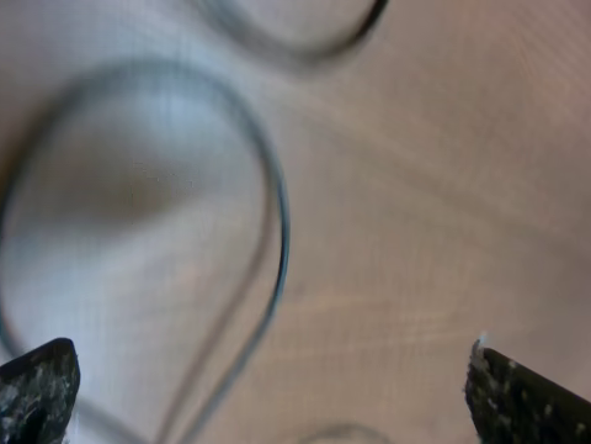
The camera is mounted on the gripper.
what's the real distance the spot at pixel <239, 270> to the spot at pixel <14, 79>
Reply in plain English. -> The Euclidean distance from the spot at pixel <239, 270> to the spot at pixel <14, 79> measures 13 cm.
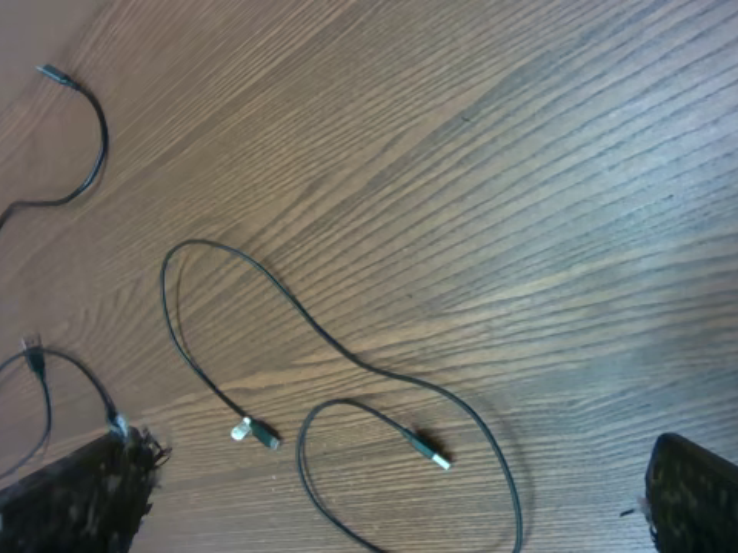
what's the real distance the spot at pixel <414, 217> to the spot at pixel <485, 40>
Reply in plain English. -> The Euclidean distance from the spot at pixel <414, 217> to the spot at pixel <485, 40> measures 12 cm.
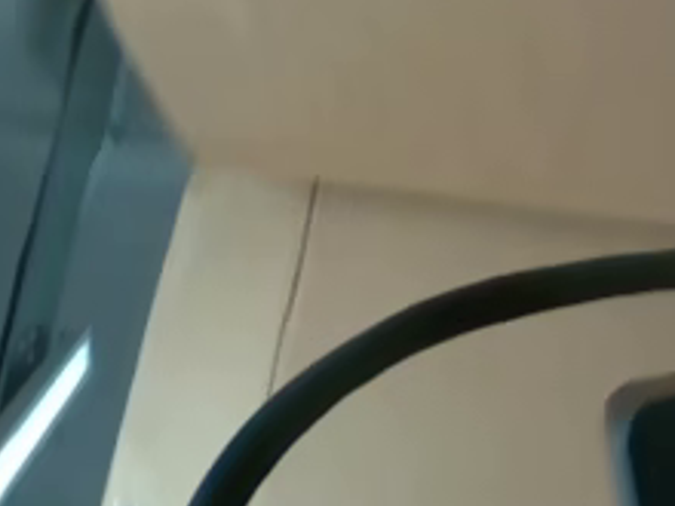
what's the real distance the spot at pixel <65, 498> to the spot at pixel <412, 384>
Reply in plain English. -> The Euclidean distance from the spot at pixel <65, 498> to the spot at pixel <412, 384> measures 276 cm.
